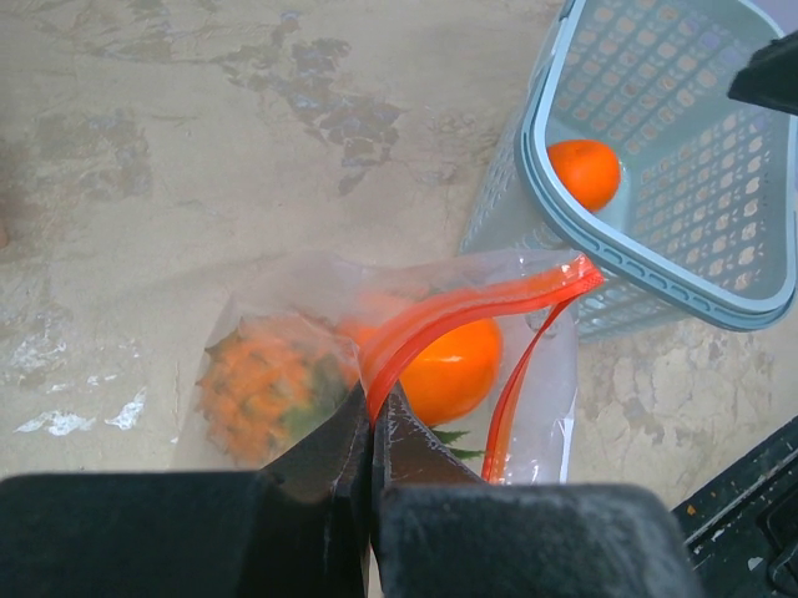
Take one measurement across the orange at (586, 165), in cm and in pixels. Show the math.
True size ~ 6.2 cm
Endpoints: (570, 141), (609, 199)
Apparent size = sqrt((609 - 570)**2 + (199 - 141)**2) = 70 px
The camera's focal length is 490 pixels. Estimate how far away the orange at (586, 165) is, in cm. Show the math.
Depth = focal length * true size / apparent size = 490 * 6.2 / 70 = 43.4 cm
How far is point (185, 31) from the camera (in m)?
0.425
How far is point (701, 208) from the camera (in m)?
0.404
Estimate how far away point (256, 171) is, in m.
0.401
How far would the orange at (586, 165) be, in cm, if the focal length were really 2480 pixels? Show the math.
Depth = focal length * true size / apparent size = 2480 * 6.2 / 70 = 219.7 cm
